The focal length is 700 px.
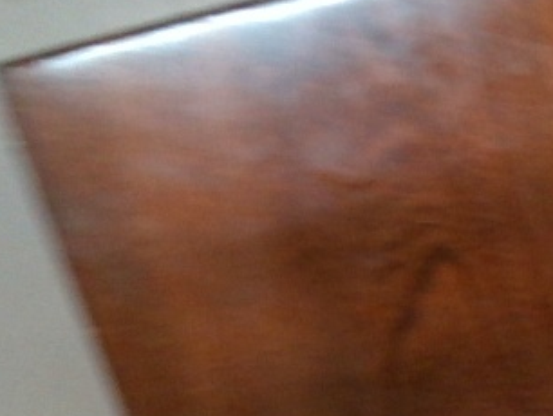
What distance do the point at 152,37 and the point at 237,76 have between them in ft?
0.116

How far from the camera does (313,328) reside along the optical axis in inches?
11.98

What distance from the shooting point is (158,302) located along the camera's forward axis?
1.015 ft

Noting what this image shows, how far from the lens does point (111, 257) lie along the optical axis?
0.308 meters

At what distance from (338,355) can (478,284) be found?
0.225ft

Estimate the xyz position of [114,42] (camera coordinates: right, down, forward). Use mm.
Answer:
(-61, -63, 296)

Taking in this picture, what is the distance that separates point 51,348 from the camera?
545 mm

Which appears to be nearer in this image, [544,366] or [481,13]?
[481,13]

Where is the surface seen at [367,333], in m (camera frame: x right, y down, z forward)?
(0.040, 0.055, 0.302)

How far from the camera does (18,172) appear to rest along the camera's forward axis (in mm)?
523

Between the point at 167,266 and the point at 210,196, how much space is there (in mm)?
36

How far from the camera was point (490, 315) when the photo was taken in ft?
0.967

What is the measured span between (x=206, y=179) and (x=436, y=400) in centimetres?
13.9

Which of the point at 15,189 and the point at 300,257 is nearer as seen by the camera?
the point at 300,257

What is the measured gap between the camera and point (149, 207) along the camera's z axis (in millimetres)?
303

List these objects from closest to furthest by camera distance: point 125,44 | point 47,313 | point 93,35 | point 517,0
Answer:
point 517,0
point 125,44
point 93,35
point 47,313

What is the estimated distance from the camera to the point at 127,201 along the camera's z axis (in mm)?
303
